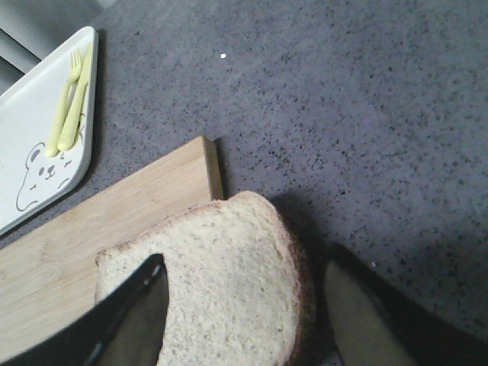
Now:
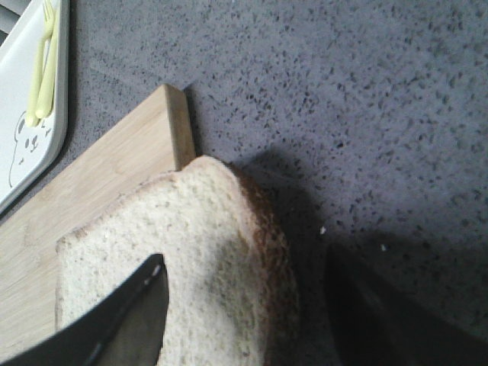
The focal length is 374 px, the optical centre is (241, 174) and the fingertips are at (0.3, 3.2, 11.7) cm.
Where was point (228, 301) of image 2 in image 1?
[266, 294]
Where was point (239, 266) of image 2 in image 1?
[276, 269]
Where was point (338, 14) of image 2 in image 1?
[342, 103]
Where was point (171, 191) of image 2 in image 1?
[217, 214]
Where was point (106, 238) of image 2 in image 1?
[152, 250]
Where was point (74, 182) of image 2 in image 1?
[105, 207]
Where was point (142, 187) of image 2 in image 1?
[190, 210]
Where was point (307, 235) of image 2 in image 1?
[317, 255]
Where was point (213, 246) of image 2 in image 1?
[254, 255]
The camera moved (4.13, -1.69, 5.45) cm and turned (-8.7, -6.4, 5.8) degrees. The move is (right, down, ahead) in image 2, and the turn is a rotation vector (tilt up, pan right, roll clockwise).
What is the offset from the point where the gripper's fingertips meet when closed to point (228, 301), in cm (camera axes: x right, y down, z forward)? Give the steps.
Match in image 1: (266, 294)
Lens distortion: small
Corrected for the turn = (266, 294) rotated by (8.7, 6.4, -5.8) degrees = (316, 230)
Shift in x = 316 − 228 = 88 px
Pixels from centre = 316 − 241 = 75 px
Depth = (focal length × move right − pixels from centre × move ahead) ÷ shift = (374 × 4.13 − 75 × 5.45) ÷ 88 = (1544.62 − 408.75) ÷ 88 = 1135.87 ÷ 88 = 12.9 cm
Right of the camera = (x − centre x) × depth ÷ focal length = (228 − 241) × 12.9 ÷ 374 = -0.4 cm
Down from the camera = (y − centre y) × depth ÷ focal length = (301 − 174) × 12.9 ÷ 374 = 4.4 cm
Offset = (right, down, depth) − fingertips = (-0.4, 4.4, 12.9) − (0.3, 3.2, 11.7) = (-0.7, 1.2, 1.2) cm
Would the fingertips close on that exact spot? maybe
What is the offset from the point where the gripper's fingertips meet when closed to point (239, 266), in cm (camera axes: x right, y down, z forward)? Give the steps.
Match in image 1: (276, 269)
Lens distortion: small
Corrected for the turn = (276, 269) rotated by (8.7, 6.4, -5.8) degrees = (324, 205)
Shift in x = 324 − 239 = 85 px
Pixels from centre = 324 − 241 = 83 px
Depth = (focal length × move right − pixels from centre × move ahead) ÷ shift = (374 × 4.13 − 83 × 5.45) ÷ 85 = (1544.62 − 452.35) ÷ 85 = 1092.27 ÷ 85 = 12.9 cm
Right of the camera = (x − centre x) × depth ÷ focal length = (239 − 241) × 12.9 ÷ 374 = -0.1 cm
Down from the camera = (y − centre y) × depth ÷ focal length = (266 − 174) × 12.9 ÷ 374 = 3.2 cm
Offset = (right, down, depth) − fingertips = (-0.1, 3.2, 12.9) − (0.3, 3.2, 11.7) = (-0.4, 0.0, 1.2) cm
Would the fingertips close on that exact spot? maybe
